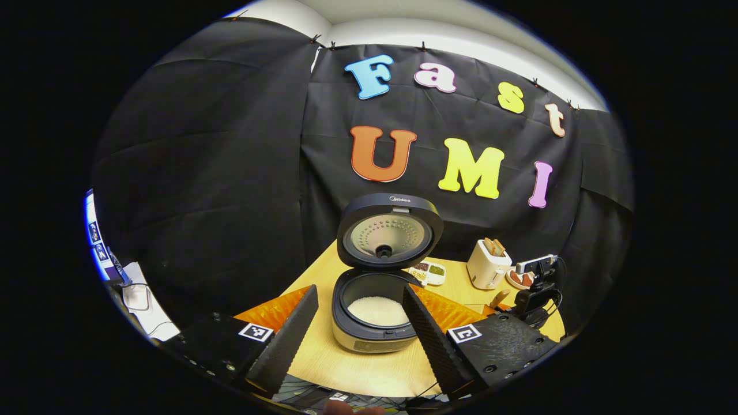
What depth does the camera see the spot at [334, 162] at?
A) 490 millimetres
B) 884 millimetres
C) 1596 millimetres
D) 271 millimetres
B
Less than 400 millimetres from the camera: is that where the spot at [364, 150] is?
A) No
B) Yes
A
Who is nearer to the camera, the spot at [263, 105] or the spot at [431, 158]?
A) the spot at [263, 105]
B) the spot at [431, 158]
A
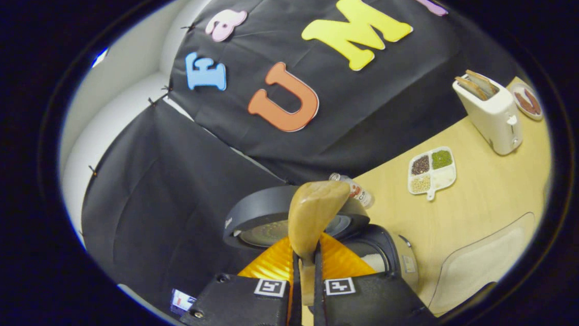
What depth does the camera see the spot at [191, 106] at?
A) 408 millimetres
B) 762 millimetres
B
Less than 900 millimetres from the camera: is that where the spot at [328, 66] is?
A) Yes
B) No
A
Who is nearer to the camera, the spot at [386, 147] or the spot at [315, 255]?
A) the spot at [315, 255]
B) the spot at [386, 147]
A
